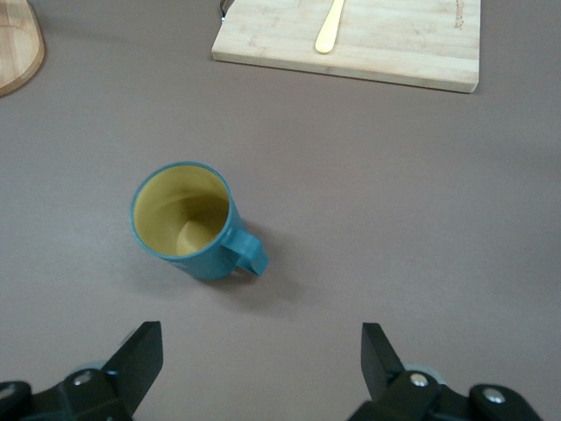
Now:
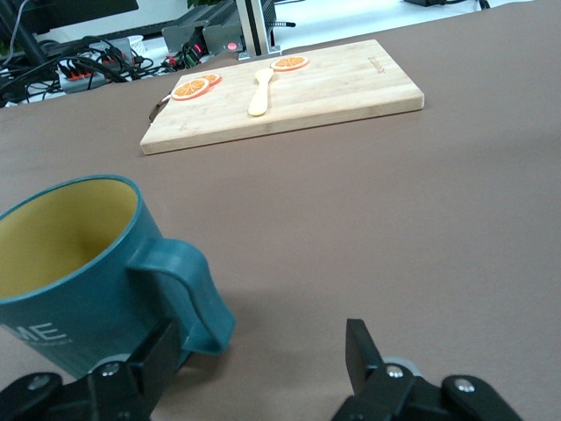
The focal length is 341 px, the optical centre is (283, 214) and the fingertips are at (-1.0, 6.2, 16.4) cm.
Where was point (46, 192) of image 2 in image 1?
[166, 169]
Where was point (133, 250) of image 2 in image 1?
[225, 236]
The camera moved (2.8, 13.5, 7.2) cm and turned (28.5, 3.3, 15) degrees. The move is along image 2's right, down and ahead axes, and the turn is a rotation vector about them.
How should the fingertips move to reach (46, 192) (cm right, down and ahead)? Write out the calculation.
Same point in image 1: (166, 169)
Lens distortion: small
Corrected for the turn = (166, 169) rotated by (-28.5, -3.3, -15) degrees = (148, 384)
Parallax in y = 384 - 192 = 192 px
Pixels from centre = 384 - 214 = 170 px
Depth = (focal length * move down - pixels from centre * move ahead) / parallax = (341 * 13.5 - 170 * 7.2) / 192 = (4603.5 - 1224) / 192 = 3379.5 / 192 = 17.6 cm
Right of the camera ~ -12.4 cm
Down from the camera ~ -1.1 cm
Offset = (right, down, depth) - fingertips = (-12.4, -1.1, 17.6) - (-1.0, 6.2, 16.4) = (-11.4, -7.3, 1.2) cm
Between the fingers? no
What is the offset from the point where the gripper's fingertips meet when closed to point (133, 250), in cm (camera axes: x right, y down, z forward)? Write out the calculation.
Same point in image 1: (225, 236)
Lens distortion: small
Corrected for the turn = (225, 236) rotated by (-28.5, -3.3, -15) degrees = (226, 450)
Parallax in y = 450 - 250 = 200 px
Pixels from centre = 450 - 214 = 236 px
Depth = (focal length * move down - pixels from centre * move ahead) / parallax = (341 * 13.5 - 236 * 7.2) / 200 = (4603.5 - 1699.2) / 200 = 2904.3 / 200 = 14.5 cm
Right of the camera = (x - centre x) * depth / focal length = (133 - 283) * 14.5 / 341 = -6.4 cm
Down from the camera = (y - centre y) * depth / focal length = (250 - 214) * 14.5 / 341 = 1.5 cm
Offset = (right, down, depth) - fingertips = (-6.4, 1.5, 14.5) - (-1.0, 6.2, 16.4) = (-5.4, -4.7, -1.9) cm
Between the fingers? no
